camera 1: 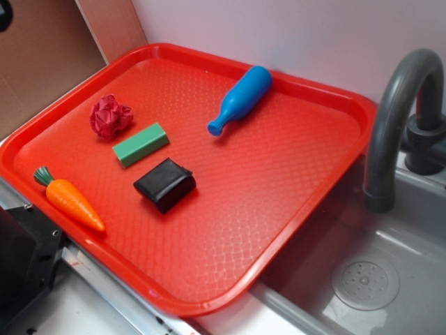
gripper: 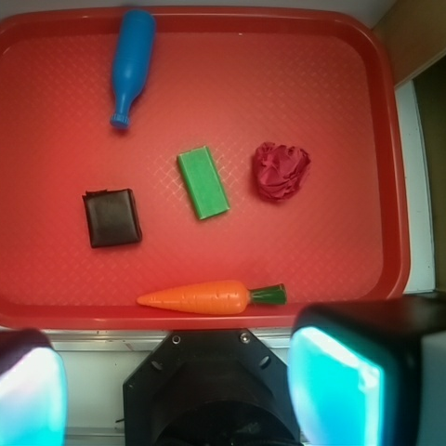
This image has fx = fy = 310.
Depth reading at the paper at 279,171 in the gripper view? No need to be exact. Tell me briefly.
Approximately 27 centimeters.
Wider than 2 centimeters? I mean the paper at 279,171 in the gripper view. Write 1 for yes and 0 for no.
1
